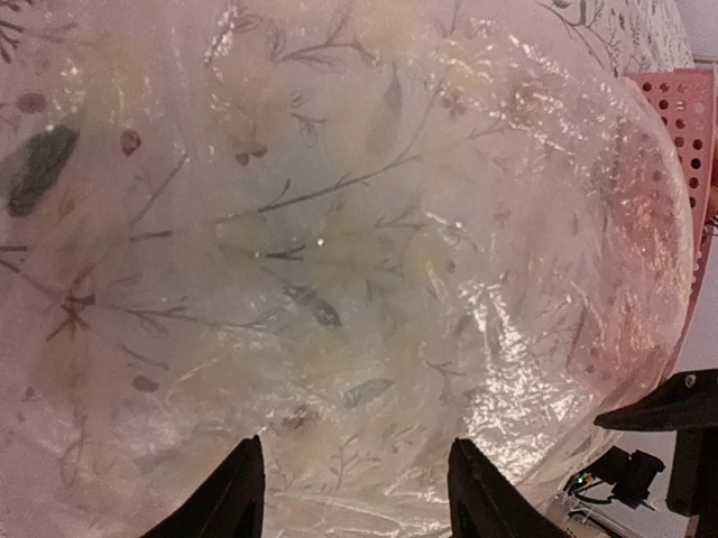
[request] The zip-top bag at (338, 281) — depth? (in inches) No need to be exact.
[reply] 5 inches, roughly.
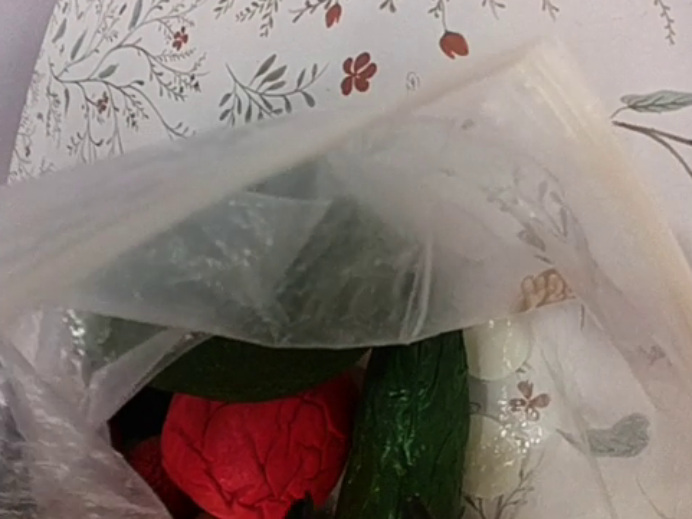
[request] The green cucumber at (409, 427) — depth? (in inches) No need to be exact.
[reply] 5 inches, roughly.
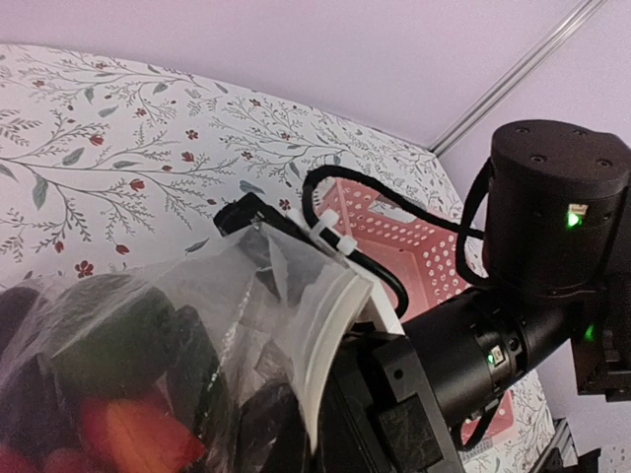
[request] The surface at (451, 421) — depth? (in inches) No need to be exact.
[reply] 4 inches, roughly.
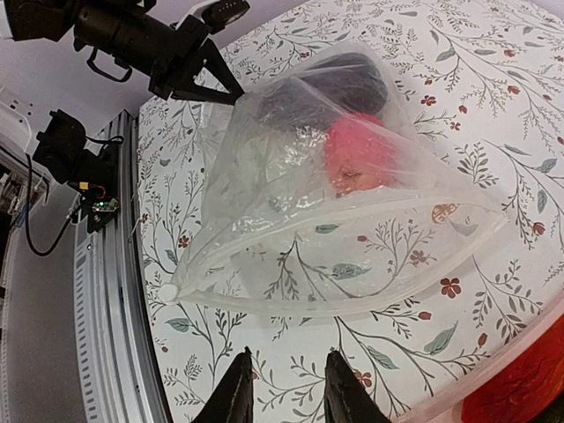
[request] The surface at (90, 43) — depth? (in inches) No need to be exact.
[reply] 9 inches, roughly.
